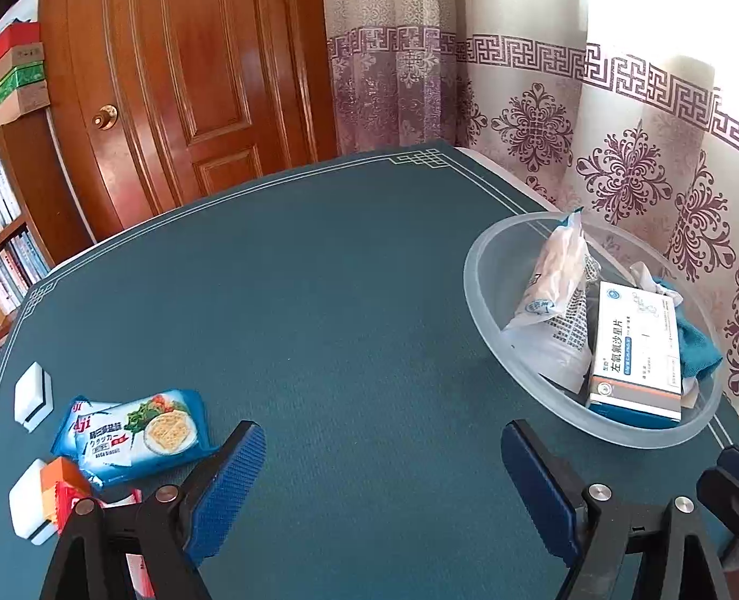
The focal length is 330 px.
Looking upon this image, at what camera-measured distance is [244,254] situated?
0.31 m

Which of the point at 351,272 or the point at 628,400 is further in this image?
the point at 351,272

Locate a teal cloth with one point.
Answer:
[698, 344]

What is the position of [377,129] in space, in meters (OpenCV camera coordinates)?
(0.011, -0.292, 0.515)

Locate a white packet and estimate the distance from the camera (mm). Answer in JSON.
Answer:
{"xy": [556, 277], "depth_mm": 197}

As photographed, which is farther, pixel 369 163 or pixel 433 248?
pixel 369 163

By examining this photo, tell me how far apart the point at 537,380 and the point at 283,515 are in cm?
15.3

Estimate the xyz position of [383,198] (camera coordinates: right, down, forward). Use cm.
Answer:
(1.5, -11.6, 36.8)

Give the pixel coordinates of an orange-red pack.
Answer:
(68, 492)

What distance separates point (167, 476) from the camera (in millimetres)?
158

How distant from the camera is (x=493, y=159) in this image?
1.510 feet

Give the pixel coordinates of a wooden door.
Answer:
(184,78)

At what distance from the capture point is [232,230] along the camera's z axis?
351mm

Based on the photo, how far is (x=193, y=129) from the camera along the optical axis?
2.434 feet

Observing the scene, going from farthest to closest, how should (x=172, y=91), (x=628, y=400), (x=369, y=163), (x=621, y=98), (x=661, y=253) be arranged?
1. (x=172, y=91)
2. (x=369, y=163)
3. (x=661, y=253)
4. (x=621, y=98)
5. (x=628, y=400)

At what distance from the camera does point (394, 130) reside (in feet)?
1.70

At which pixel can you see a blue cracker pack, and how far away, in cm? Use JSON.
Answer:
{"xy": [136, 436], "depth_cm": 14.3}

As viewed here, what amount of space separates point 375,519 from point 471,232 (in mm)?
265

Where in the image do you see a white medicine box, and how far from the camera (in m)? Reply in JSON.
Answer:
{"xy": [639, 352], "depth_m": 0.151}

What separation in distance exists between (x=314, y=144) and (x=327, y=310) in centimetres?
81.2

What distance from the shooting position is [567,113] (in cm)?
36.4

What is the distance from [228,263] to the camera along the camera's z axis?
306 millimetres

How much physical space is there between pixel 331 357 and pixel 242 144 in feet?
2.78
